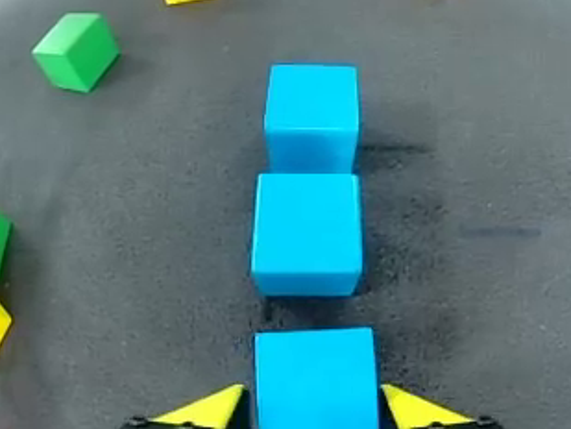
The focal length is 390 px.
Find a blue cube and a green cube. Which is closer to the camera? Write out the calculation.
Blue cube: pixel (316, 374), depth ≈ 9.4 cm
Green cube: pixel (78, 50), depth ≈ 14.2 cm
Depths: 9.4 < 14.2
Answer: blue cube
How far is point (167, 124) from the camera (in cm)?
15.3
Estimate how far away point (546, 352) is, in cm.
12.5
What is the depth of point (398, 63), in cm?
16.8
